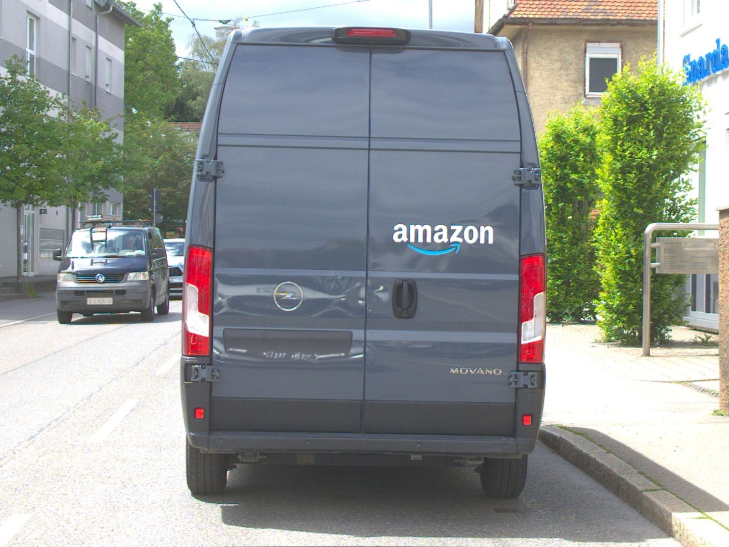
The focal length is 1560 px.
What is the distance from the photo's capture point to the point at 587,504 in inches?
370

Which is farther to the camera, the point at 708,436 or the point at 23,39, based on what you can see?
the point at 23,39

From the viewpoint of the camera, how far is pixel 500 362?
27.3ft

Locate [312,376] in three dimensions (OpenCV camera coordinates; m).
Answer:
(-0.28, 0.54, 8.31)

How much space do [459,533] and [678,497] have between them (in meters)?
1.41

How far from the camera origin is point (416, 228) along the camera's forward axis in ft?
27.1

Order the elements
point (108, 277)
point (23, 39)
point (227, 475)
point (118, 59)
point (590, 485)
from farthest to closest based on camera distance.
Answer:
1. point (118, 59)
2. point (23, 39)
3. point (108, 277)
4. point (590, 485)
5. point (227, 475)

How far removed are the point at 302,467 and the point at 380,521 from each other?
24.2 inches

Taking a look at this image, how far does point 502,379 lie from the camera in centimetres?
828

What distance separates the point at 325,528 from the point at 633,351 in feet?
42.5

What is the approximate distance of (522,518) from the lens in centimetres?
900

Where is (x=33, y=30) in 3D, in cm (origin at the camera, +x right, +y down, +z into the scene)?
(-1069, -778, 5014)

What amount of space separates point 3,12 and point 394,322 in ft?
134

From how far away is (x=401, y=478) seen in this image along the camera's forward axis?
914 cm

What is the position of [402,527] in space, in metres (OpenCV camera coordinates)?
(0.21, 1.39, 8.63)

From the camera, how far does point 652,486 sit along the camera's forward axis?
935 centimetres

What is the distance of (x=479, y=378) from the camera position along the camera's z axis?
27.1 ft

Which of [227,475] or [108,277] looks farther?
[108,277]

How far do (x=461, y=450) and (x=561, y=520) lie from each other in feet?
3.54

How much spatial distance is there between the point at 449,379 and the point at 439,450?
1.25 feet

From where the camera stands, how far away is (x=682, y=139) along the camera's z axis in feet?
70.0

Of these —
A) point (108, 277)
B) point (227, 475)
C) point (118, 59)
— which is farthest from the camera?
point (118, 59)

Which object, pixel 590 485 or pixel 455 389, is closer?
pixel 455 389
